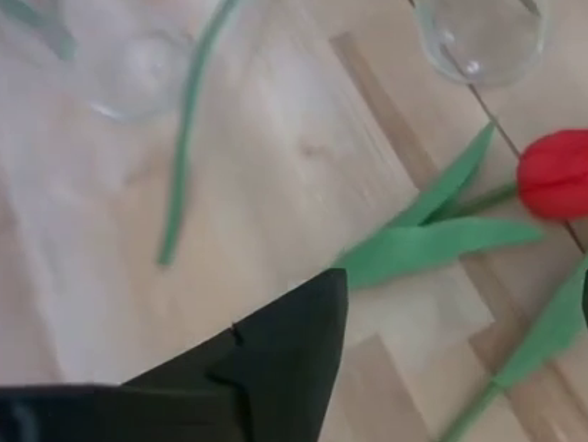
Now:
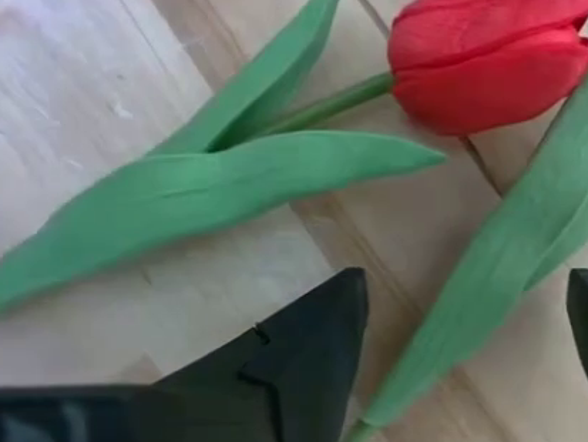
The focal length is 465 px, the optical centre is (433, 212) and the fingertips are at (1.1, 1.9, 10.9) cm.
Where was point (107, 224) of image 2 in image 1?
[369, 260]
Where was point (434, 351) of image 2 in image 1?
[536, 346]
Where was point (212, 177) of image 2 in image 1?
[419, 240]
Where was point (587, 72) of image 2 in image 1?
out of view
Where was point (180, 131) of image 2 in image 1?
[402, 213]
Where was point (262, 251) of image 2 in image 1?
[440, 281]
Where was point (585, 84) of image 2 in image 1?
out of view
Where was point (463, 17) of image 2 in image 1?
[556, 159]
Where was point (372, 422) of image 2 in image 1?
[498, 383]
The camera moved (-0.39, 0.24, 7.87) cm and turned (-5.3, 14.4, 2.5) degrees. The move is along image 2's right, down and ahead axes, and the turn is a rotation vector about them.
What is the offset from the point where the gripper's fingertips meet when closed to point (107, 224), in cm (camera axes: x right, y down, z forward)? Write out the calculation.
In image 1: (369, 260)
Lens distortion: small
Without the rotation = (369, 260) rotated by (5.3, -14.4, -2.5) degrees = (245, 224)
Shift in x = 245 − 107 = 138 px
Pixels from centre = 245 − 433 = -188 px
Depth = (focal length × move right − pixels from centre × move ahead) ÷ shift = (465 × (-0.39) − (-188) × 7.87) ÷ 138 = (-181.35 − (-1479.56)) ÷ 138 = 1298.21 ÷ 138 = 9.4 cm
Right of the camera = (x − centre x) × depth ÷ focal length = (107 − 433) × 9.4 ÷ 465 = -6.6 cm
Down from the camera = (y − centre y) × depth ÷ focal length = (224 − 212) × 9.4 ÷ 465 = 0.2 cm
Offset = (right, down, depth) − fingertips = (-6.6, 0.2, 9.4) − (1.1, 1.9, 10.9) = (-7.7, -1.7, -1.5) cm
Between the fingers? no
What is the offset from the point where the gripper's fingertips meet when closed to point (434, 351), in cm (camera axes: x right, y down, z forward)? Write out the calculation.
In image 1: (536, 346)
Lens distortion: small
Without the rotation = (536, 346) rotated by (5.3, -14.4, -2.5) degrees = (421, 296)
Shift in y = 296 − 351 = -55 px
Pixels from centre = 296 − 212 = 84 px
Depth = (focal length × move down − pixels from centre × move ahead) ÷ shift = (465 × 0.24 − 84 × 7.87) ÷ (-55) = (111.6 − 661.08) ÷ (-55) = -549.48 ÷ (-55) = 10.0 cm
Right of the camera = (x − centre x) × depth ÷ focal length = (434 − 433) × 10.0 ÷ 465 = 0.0 cm
Down from the camera = (y − centre y) × depth ÷ focal length = (351 − 212) × 10.0 ÷ 465 = 3.0 cm
Offset = (right, down, depth) − fingertips = (0.0, 3.0, 10.0) − (1.1, 1.9, 10.9) = (-1.1, 1.1, -0.9) cm
Between the fingers? yes
